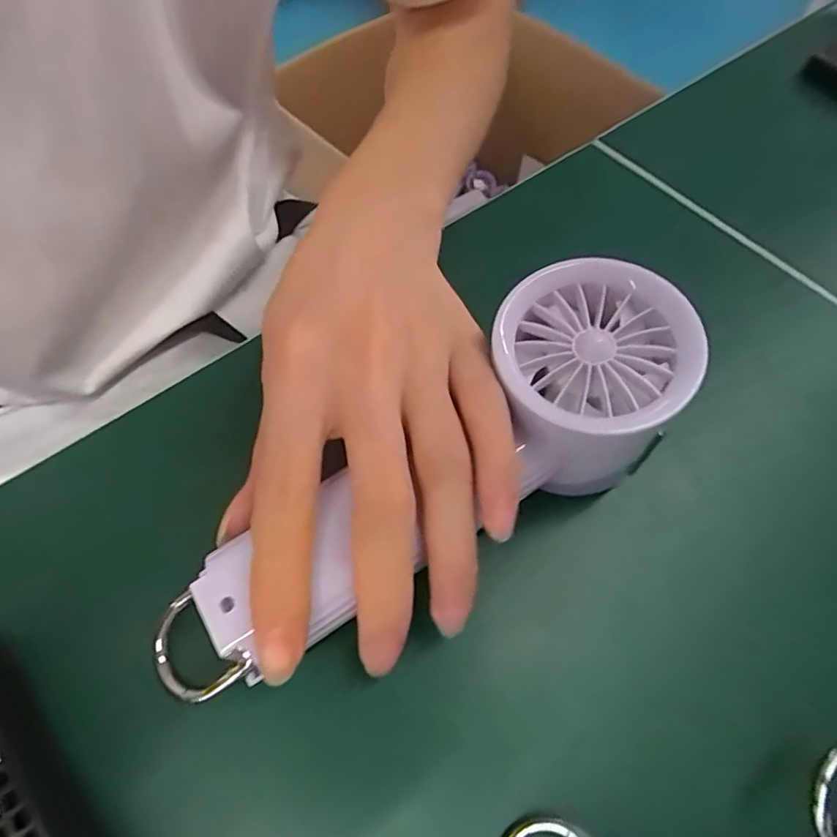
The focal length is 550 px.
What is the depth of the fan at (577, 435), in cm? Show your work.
Opposite edges: (182, 701), (665, 278)
Real span ≈ 20.3 cm
Span in pixels = √((665 − 182)² + (701 − 278)²) = 642 px
Depth = focal length × real span / span in pixels = 550 × 20.3 / 642 = 17.4 cm
